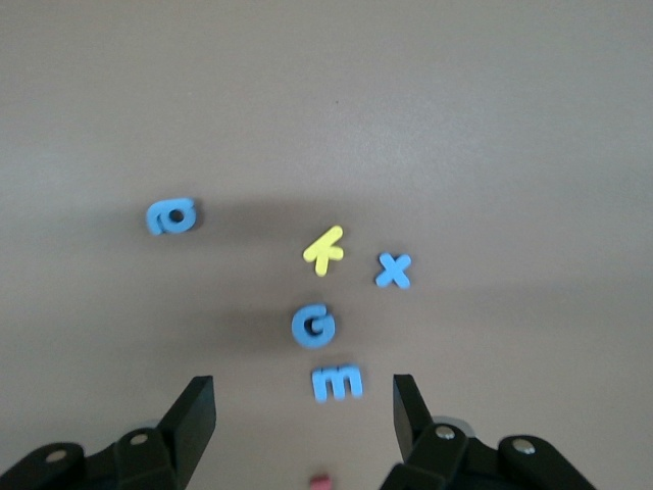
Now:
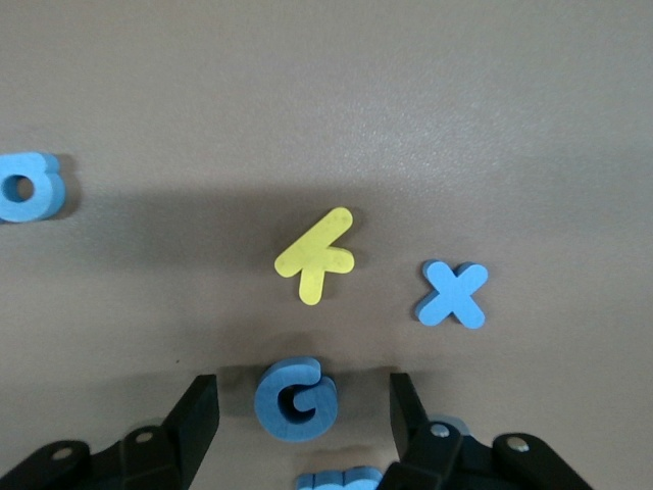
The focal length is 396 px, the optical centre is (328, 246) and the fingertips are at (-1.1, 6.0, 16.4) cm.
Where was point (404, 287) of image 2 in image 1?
[369, 266]
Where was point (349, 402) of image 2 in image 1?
[340, 326]
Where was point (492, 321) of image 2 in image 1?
[414, 285]
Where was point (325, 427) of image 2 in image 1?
[328, 340]
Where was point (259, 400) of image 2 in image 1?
[294, 325]
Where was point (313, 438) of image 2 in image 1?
[322, 346]
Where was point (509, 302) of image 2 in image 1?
[423, 275]
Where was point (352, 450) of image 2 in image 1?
[342, 354]
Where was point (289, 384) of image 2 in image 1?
[309, 317]
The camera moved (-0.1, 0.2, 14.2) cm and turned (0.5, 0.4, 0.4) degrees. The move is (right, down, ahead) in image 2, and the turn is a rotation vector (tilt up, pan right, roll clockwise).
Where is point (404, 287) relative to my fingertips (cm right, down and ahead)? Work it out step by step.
Same point in image 1: (369, 266)
Lens distortion: small
Without the rotation = (369, 266) rotated by (-0.5, -0.4, -0.4) degrees = (366, 269)
Parallax in x = 366 - 404 = -38 px
Pixels from centre = 366 - 328 = 38 px
Depth = (focal length * move right - pixels from centre * move ahead) / parallax = (396 * (-0.1) - 38 * 14.2) / (-38) = (-39.6 - 539.6) / (-38) = -579.2 / (-38) = 15.2 cm
Right of the camera = (x - centre x) * depth / focal length = (404 - 328) * 15.2 / 396 = 2.9 cm
Down from the camera = (y - centre y) * depth / focal length = (287 - 246) * 15.2 / 396 = 1.6 cm
From the fingertips = (right, down, depth) - fingertips = (2.9, 1.6, 15.2) - (-1.1, 6.0, 16.4) = (4.0, -4.4, -1.2) cm
Between the fingers? no
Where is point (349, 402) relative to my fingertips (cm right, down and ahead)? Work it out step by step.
Same point in image 1: (340, 326)
Lens distortion: small
Without the rotation = (340, 326) rotated by (-0.5, -0.4, -0.4) degrees = (338, 330)
Parallax in y = 330 - 402 = -72 px
Pixels from centre = 330 - 246 = 84 px
Depth = (focal length * move down - pixels from centre * move ahead) / parallax = (396 * 0.2 - 84 * 14.2) / (-72) = (79.2 - 1192.8) / (-72) = -1113.6 / (-72) = 15.5 cm
Right of the camera = (x - centre x) * depth / focal length = (349 - 328) * 15.5 / 396 = 0.8 cm
Down from the camera = (y - centre y) * depth / focal length = (402 - 246) * 15.5 / 396 = 6.1 cm
From the fingertips = (right, down, depth) - fingertips = (0.8, 6.1, 15.5) - (-1.1, 6.0, 16.4) = (1.9, 0.1, -0.9) cm
Between the fingers? yes
